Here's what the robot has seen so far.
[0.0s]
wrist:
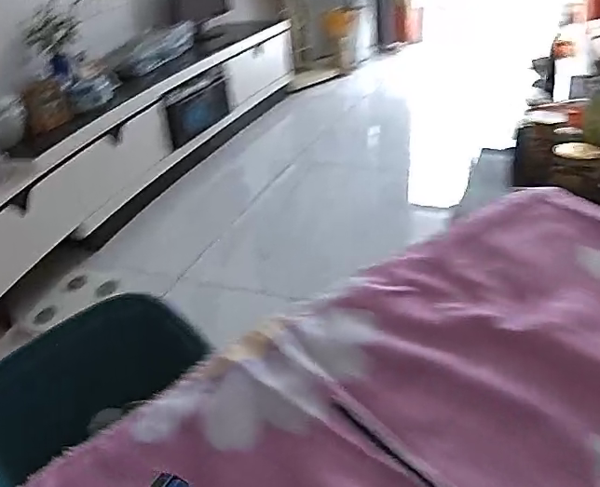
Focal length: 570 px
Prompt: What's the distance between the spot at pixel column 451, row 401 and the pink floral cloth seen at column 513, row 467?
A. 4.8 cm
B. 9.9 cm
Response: A

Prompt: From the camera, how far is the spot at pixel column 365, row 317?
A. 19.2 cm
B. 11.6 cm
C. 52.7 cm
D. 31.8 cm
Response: D

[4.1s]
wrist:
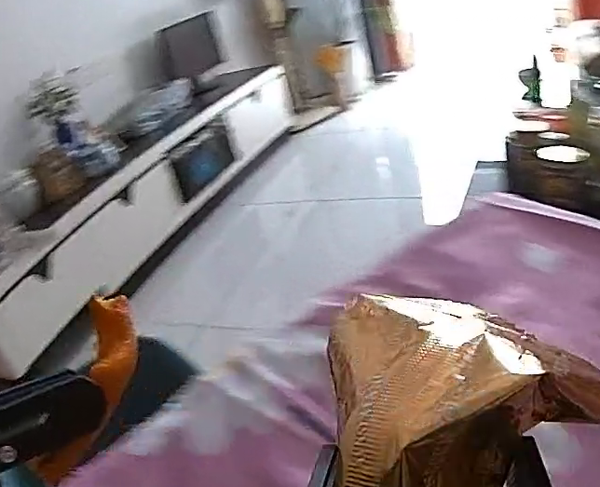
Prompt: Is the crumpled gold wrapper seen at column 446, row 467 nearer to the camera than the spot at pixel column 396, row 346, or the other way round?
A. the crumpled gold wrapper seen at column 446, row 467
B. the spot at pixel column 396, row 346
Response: A

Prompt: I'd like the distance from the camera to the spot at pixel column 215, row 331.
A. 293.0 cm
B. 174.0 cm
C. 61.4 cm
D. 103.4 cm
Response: B

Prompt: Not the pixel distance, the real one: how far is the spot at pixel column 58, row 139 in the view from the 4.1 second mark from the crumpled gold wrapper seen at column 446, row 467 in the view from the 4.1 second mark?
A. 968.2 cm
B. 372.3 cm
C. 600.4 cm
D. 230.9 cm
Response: D

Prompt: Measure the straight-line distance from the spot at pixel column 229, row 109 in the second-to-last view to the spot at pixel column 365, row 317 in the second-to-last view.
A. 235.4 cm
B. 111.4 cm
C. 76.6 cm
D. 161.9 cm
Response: A

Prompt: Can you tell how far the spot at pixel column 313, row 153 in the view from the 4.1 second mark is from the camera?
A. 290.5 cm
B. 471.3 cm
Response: A

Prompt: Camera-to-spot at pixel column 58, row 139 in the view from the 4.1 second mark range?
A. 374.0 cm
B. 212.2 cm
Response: B

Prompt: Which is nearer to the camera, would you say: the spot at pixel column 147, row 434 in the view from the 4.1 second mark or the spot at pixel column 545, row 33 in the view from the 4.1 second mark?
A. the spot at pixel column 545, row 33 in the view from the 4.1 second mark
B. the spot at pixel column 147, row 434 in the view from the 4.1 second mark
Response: B

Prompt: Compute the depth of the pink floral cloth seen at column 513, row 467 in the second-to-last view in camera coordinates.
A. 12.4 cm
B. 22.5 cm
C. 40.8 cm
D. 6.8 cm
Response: B

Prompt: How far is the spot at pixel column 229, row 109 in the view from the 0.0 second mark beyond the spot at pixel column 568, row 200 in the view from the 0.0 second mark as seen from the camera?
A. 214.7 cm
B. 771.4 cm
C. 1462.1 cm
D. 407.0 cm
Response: A

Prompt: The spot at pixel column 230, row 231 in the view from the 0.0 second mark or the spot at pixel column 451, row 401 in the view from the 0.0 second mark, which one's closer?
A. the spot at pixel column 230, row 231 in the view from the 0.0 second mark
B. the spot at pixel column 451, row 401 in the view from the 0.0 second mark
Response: B

